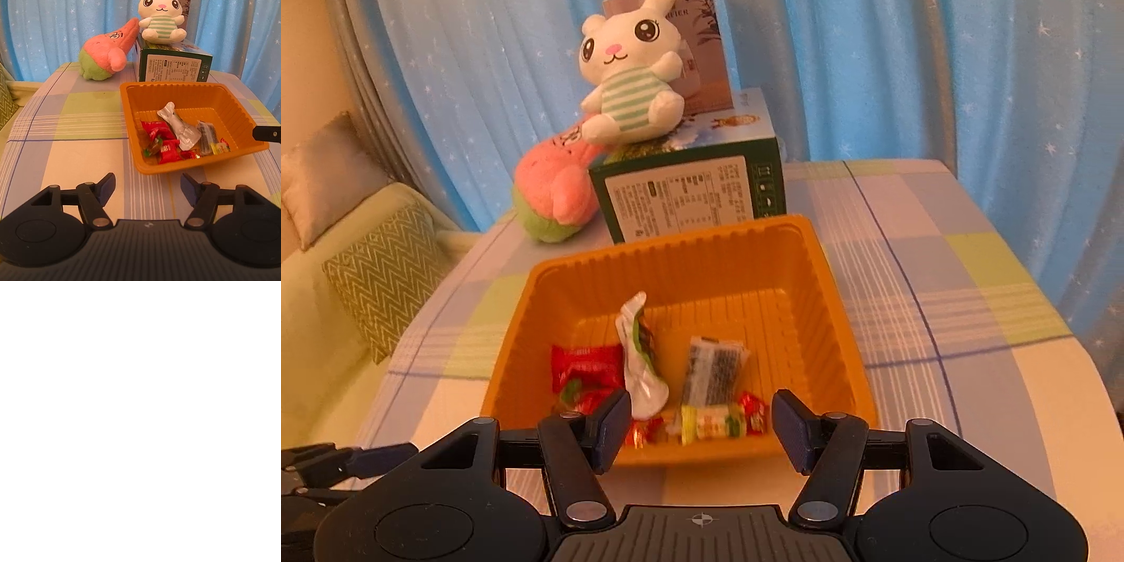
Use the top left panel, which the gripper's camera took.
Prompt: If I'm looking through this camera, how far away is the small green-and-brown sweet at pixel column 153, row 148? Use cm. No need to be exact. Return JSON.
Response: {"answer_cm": 28}

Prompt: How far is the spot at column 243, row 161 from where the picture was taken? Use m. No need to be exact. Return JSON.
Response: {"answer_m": 0.30}

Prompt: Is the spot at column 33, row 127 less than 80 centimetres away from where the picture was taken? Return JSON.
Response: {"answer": true}

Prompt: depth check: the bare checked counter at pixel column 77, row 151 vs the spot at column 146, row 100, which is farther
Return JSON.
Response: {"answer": "spot at column 146, row 100"}

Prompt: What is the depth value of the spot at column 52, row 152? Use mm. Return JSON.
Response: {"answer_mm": 284}

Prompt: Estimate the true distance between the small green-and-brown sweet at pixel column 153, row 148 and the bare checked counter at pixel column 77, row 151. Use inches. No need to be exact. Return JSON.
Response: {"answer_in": 6}

